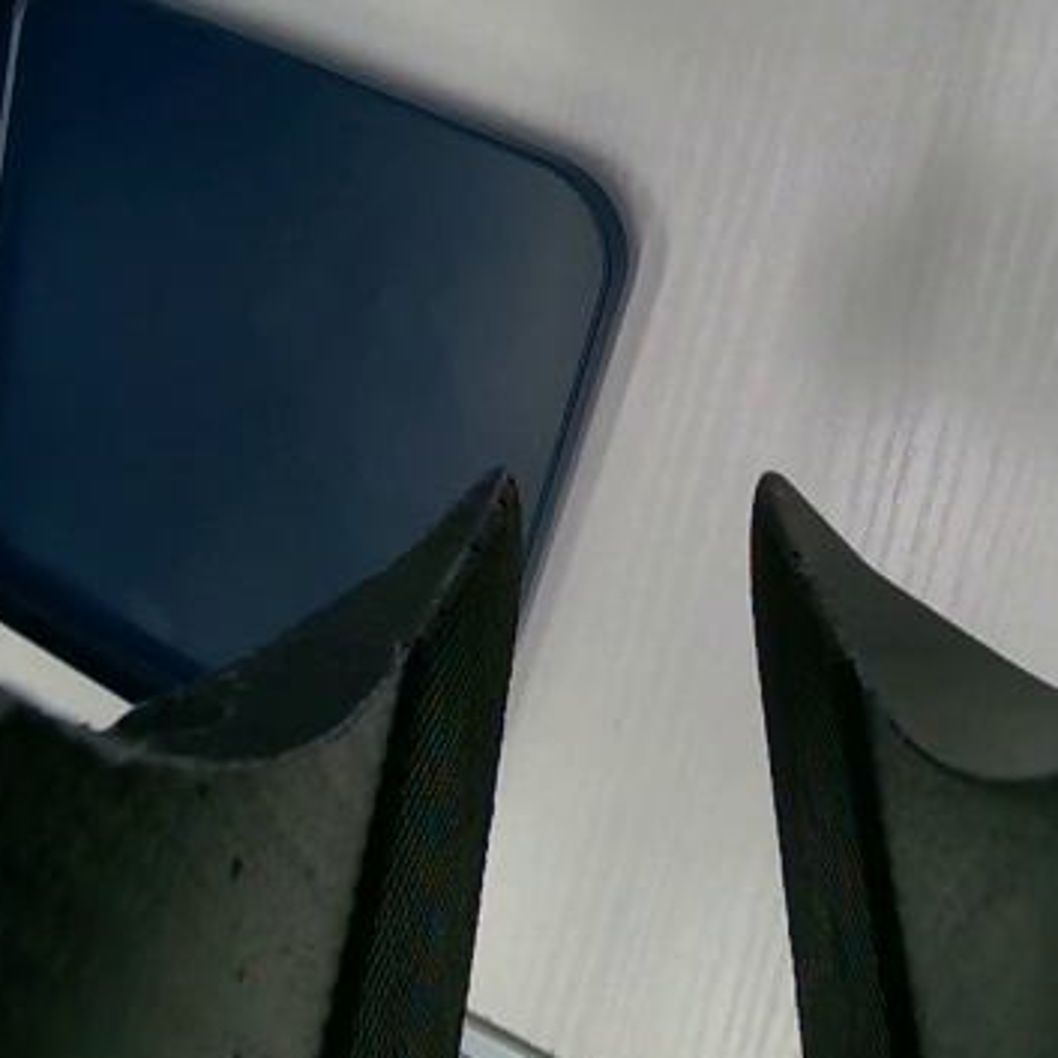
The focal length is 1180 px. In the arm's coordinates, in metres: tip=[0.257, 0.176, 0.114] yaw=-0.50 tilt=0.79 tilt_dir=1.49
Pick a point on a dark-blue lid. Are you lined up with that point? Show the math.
Dark-blue lid: at (262, 301)
Going straight down, the gripper lands at: (826, 371)
Error right in the picture ≈ -0.142 m
Error up in the picture ≈ 0.008 m
Picture right, in the arm's axes = (cos(yaw), sin(yaw)) = (cos(-0.50), sin(-0.50)) = (0.878, -0.479)
Picture up, in the arm's axes = (-sin(yaw), cos(yaw)) = (0.479, 0.878)
Move = error right · picture right + error up · picture up = -0.142 · (0.878, -0.479) + 0.008 · (0.479, 0.878) = (-0.121, 0.075) m
Goal = tip + move = (0.257, 0.176) + (-0.121, 0.075) = (0.136, 0.251) m
Distance to move = √((-0.121)² + 0.075²) = 0.142 m
Lined up (within 0.02 m)? 0.142 ≥ 0.02, so no
